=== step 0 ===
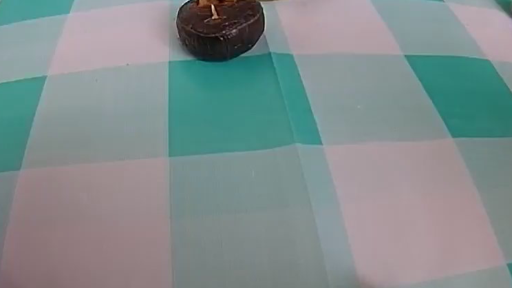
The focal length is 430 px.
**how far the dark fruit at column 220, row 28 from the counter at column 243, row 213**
Approx. 8 centimetres

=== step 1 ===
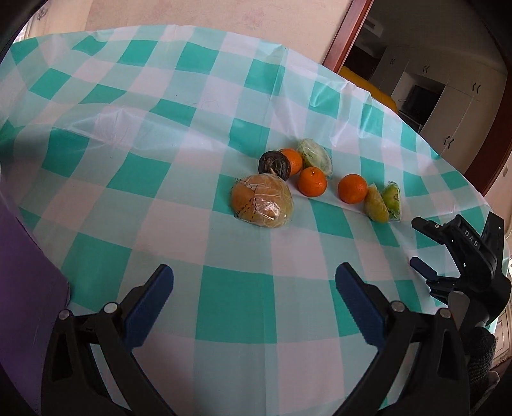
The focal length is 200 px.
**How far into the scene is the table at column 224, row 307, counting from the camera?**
Approx. 13 centimetres

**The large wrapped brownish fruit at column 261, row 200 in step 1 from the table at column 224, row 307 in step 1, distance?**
Approx. 10 centimetres

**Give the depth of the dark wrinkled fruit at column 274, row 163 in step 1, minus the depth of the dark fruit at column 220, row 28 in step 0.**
5 centimetres

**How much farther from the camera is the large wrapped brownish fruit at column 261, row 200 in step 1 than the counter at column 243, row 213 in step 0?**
4 centimetres

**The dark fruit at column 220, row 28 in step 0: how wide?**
Approx. 4 centimetres

